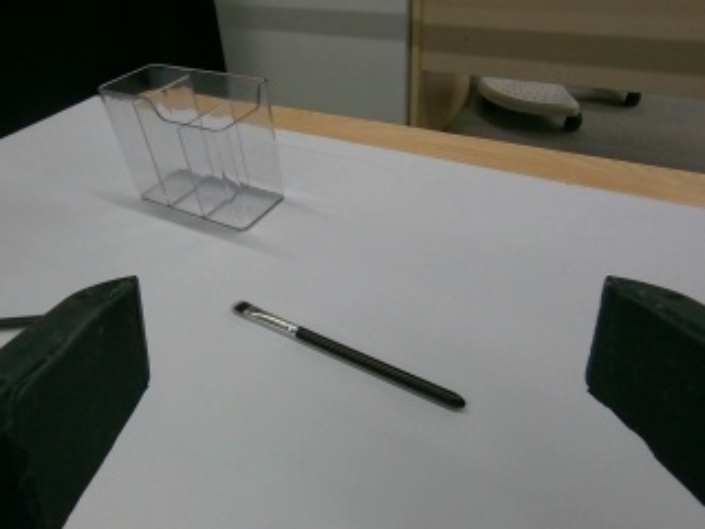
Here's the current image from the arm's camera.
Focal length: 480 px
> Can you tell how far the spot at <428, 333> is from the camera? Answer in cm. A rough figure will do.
29 cm.
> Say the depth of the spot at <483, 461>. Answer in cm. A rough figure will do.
22 cm.
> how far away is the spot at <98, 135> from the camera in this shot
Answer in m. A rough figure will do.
0.54 m.
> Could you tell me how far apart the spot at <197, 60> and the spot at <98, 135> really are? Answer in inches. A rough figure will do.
52 in.
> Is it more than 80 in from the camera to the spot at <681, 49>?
No.
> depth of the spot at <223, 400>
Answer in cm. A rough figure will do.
25 cm.
